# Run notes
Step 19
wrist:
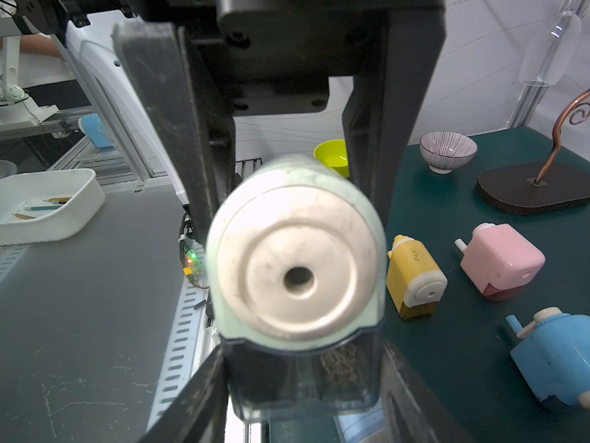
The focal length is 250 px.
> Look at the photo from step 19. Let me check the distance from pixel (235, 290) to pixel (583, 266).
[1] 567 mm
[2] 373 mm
[1] 567 mm
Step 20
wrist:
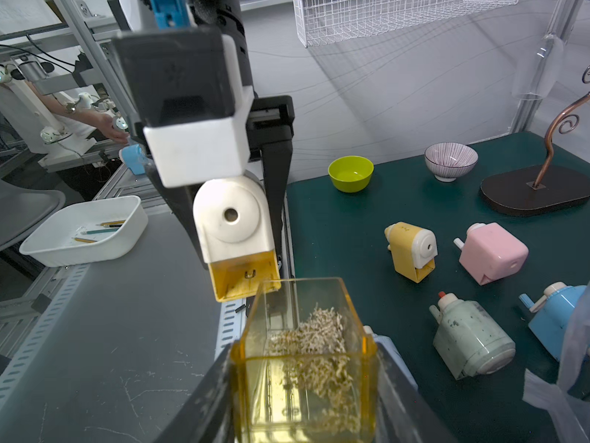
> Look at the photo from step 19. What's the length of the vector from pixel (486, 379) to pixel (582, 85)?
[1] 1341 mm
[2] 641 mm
[2] 641 mm
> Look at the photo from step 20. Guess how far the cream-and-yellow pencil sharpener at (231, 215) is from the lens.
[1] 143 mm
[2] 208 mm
[1] 143 mm
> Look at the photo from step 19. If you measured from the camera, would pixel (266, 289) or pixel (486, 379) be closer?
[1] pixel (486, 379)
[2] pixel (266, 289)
[2] pixel (266, 289)
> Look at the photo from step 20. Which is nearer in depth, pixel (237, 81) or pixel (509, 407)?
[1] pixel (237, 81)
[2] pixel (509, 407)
[1] pixel (237, 81)
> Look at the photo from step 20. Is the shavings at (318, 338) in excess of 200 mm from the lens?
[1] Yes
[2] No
[2] No
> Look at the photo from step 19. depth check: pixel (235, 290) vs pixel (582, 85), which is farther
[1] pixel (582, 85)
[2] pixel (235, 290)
[1] pixel (582, 85)
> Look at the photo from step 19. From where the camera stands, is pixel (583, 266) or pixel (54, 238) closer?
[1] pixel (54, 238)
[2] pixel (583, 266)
[2] pixel (583, 266)
